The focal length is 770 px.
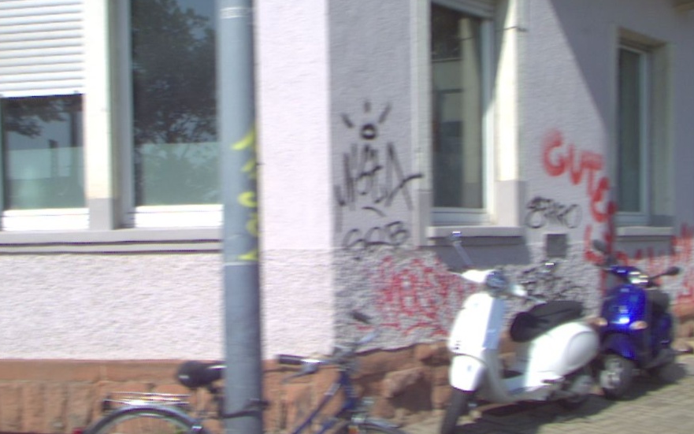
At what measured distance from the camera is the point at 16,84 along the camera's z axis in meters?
5.74

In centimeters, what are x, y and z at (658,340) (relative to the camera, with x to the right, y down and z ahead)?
(288, 112, 751)

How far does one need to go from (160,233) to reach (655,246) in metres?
5.96

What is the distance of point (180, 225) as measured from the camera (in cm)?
570

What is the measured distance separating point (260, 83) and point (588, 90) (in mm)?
5635

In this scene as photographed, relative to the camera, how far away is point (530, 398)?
18.7 feet

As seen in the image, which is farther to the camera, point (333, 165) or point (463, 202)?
point (463, 202)

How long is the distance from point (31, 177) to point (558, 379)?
14.0 ft

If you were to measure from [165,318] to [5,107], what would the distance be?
206 cm

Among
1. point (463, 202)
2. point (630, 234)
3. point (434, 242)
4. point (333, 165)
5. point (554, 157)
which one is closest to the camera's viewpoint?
point (333, 165)

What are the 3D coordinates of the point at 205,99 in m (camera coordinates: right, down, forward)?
(-2.05, -1.61, 11.04)

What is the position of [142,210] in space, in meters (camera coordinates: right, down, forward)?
(-1.55, -0.05, 5.73)

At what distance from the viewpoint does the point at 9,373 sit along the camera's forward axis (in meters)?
5.46

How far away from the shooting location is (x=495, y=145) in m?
7.23

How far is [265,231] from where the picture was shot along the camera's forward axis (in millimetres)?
3131

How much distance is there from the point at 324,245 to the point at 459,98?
2.60 metres

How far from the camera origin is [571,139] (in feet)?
25.3

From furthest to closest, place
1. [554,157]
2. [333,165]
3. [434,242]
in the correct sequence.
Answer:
[554,157], [434,242], [333,165]

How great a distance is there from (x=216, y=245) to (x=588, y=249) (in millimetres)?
4134

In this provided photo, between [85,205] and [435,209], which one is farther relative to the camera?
[435,209]

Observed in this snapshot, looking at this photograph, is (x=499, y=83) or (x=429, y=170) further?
(x=499, y=83)

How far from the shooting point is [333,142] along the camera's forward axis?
541 centimetres

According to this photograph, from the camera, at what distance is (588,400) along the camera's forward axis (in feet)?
20.7
